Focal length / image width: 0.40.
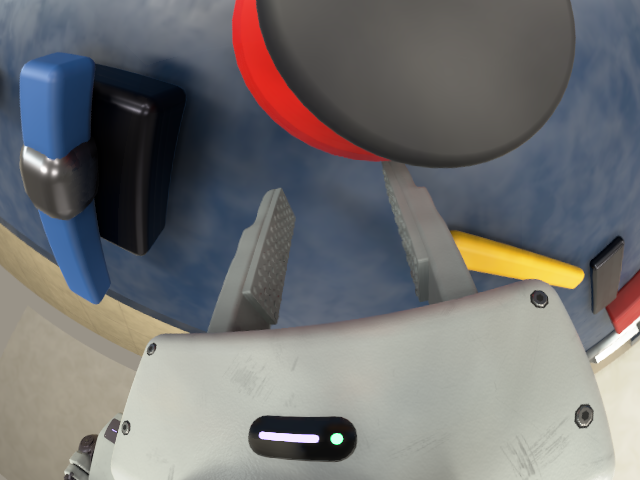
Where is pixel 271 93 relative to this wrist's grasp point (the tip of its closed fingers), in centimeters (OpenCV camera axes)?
(-2.4, -1.4, -7.1)

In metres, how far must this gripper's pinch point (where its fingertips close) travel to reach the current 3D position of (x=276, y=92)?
0.08

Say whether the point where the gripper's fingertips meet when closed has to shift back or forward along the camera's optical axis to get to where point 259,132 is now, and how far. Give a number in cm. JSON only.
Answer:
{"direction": "forward", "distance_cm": 2.1}

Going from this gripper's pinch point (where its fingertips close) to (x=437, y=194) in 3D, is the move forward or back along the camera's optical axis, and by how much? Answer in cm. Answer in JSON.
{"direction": "forward", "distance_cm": 4.7}

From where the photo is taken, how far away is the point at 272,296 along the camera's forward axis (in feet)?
0.32

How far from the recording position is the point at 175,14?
0.10 metres

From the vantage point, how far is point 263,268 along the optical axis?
9.6 cm

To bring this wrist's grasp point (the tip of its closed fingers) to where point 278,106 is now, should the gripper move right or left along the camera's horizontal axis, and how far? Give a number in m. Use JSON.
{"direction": "left", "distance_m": 0.022}

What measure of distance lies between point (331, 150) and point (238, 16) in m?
0.06

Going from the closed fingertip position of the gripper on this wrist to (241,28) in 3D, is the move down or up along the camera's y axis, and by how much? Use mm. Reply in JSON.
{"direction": "up", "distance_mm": 33}

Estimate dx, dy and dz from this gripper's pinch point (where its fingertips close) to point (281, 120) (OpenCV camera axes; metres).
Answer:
(-0.022, -0.010, -0.060)

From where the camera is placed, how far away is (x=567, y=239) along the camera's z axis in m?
0.21

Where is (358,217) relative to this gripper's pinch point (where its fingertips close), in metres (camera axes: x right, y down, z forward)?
(0.023, 0.014, 0.066)

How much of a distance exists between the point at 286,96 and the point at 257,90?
0.043ft

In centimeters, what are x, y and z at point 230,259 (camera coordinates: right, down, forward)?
(-9.0, 2.0, 24.8)

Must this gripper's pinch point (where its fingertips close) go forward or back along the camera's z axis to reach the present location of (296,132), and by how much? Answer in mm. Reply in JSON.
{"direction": "back", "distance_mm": 57}

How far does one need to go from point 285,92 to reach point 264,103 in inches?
0.54

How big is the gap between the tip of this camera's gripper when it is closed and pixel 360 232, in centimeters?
8.5

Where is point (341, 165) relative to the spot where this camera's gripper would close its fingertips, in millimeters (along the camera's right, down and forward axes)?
(7, -21, 36)

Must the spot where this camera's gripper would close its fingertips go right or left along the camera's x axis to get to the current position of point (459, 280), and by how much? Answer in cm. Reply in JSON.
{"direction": "right", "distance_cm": 2.7}
